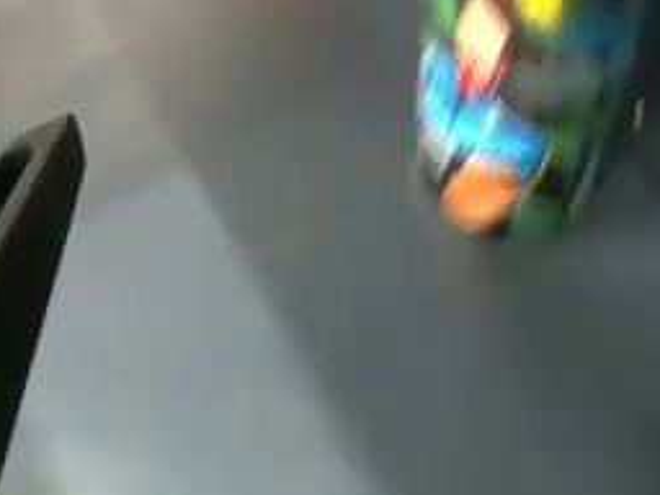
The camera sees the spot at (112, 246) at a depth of 33 centimeters.
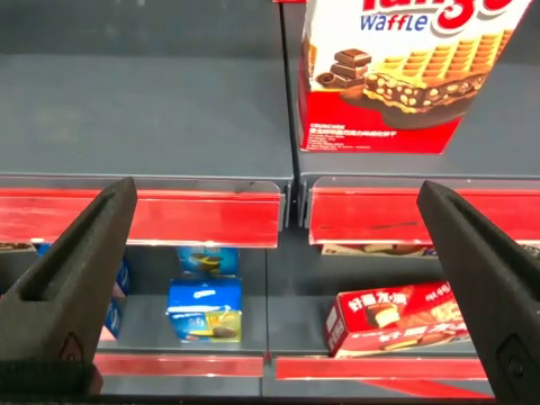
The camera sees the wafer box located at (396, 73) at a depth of 20 centimeters.
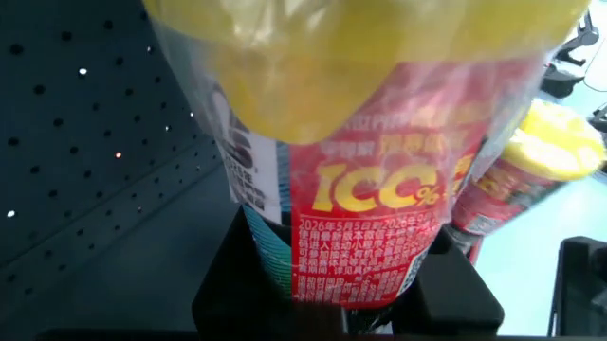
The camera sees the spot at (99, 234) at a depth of 27 centimeters.
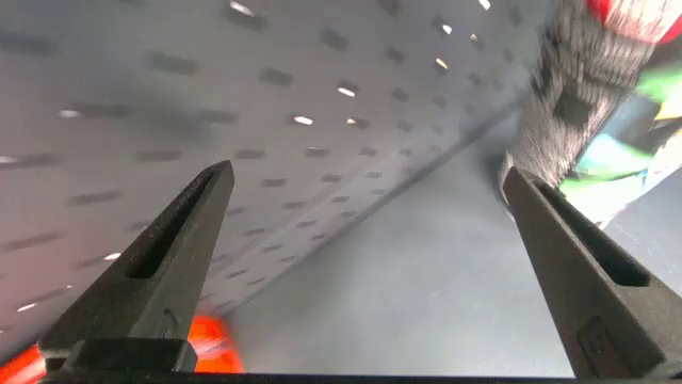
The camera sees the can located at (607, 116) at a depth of 12 centimeters.
